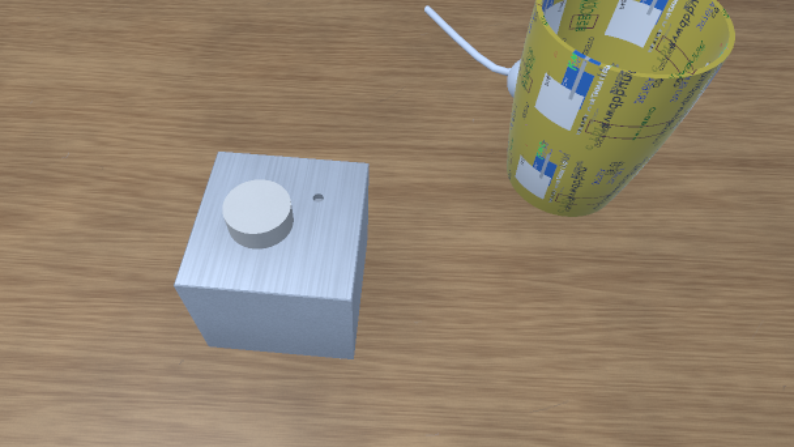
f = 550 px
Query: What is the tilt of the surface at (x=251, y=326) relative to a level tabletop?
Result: 90 deg
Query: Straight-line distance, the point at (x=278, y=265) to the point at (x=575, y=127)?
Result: 14.5 cm
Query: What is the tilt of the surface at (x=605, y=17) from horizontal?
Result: 87 deg
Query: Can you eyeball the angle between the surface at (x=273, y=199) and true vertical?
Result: 90 deg
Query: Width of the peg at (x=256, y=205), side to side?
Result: 2.7 cm
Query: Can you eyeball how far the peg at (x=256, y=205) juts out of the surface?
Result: 1.1 cm
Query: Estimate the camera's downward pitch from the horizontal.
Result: 55 deg
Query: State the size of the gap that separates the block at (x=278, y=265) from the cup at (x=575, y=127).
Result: 8.3 cm
